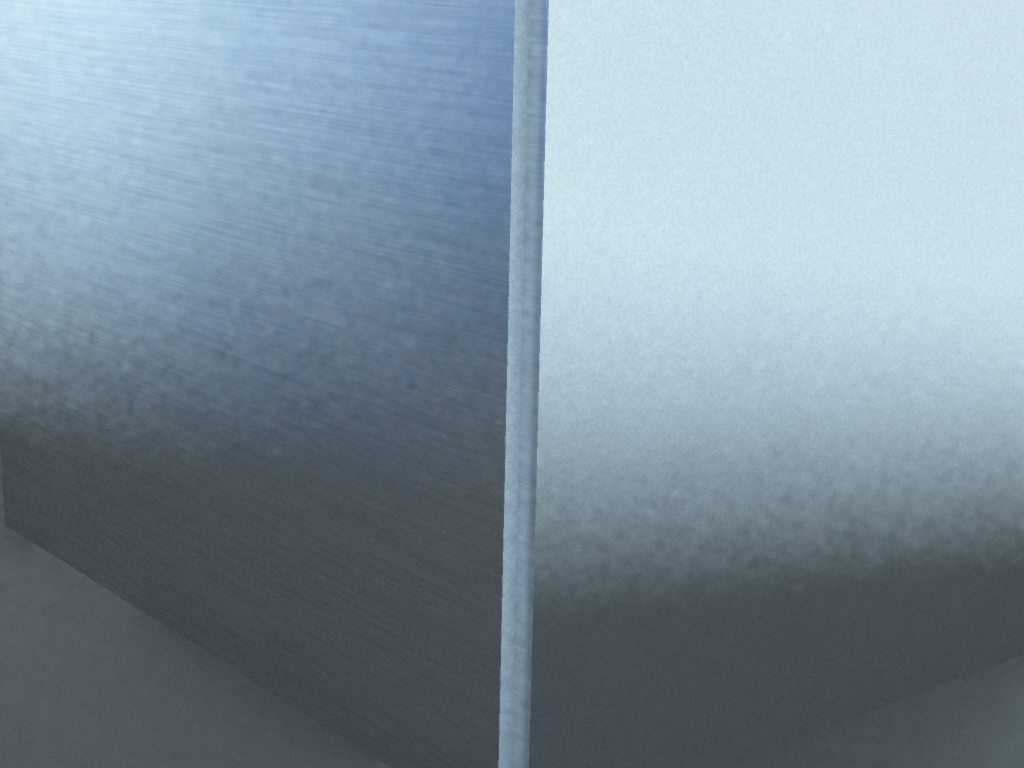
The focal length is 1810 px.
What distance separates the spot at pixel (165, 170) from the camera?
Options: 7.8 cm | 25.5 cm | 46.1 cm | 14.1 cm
46.1 cm
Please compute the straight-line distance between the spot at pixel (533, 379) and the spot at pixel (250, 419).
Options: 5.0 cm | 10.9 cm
10.9 cm
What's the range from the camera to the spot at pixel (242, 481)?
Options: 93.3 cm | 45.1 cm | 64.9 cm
45.1 cm
